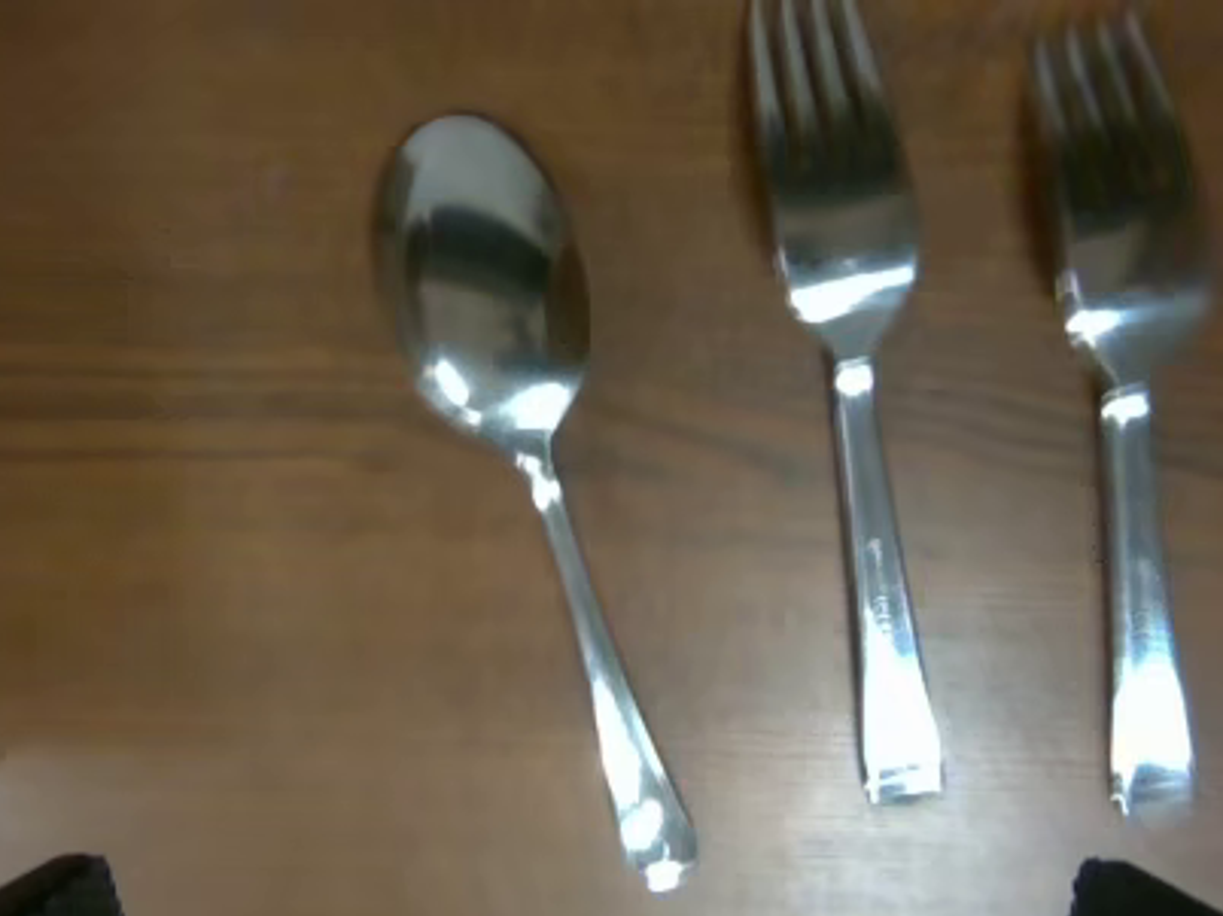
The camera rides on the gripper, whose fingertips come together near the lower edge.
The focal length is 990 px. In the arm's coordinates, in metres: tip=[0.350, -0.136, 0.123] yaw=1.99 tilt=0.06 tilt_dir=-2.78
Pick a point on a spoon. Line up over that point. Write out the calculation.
Spoon: pixel (473, 232)
Going straight down, the gripper lands at: (582, 481)
Offset right in the image ≈ -0.022 m
Offset up in the image ≈ 0.054 m
Image right, in the arm's axes = (cos(yaw), sin(yaw)) = (cos(1.99), sin(1.99)) = (-0.407, 0.913)
Image up, in the arm's axes = (-sin(yaw), cos(yaw)) = (-0.913, -0.407)
Move = offset right × image right + offset up × image up = -0.022 × (-0.407, 0.913) + 0.054 × (-0.913, -0.407) = (-0.040, -0.042) m
New position = tip + move = (0.350, -0.136) + (-0.040, -0.042) = (0.310, -0.178) m
Distance to move = √((-0.040)² + (-0.042)²) = 0.058 m
Lined up before the move (within 0.02 m)? 0.058 ≥ 0.02, so no
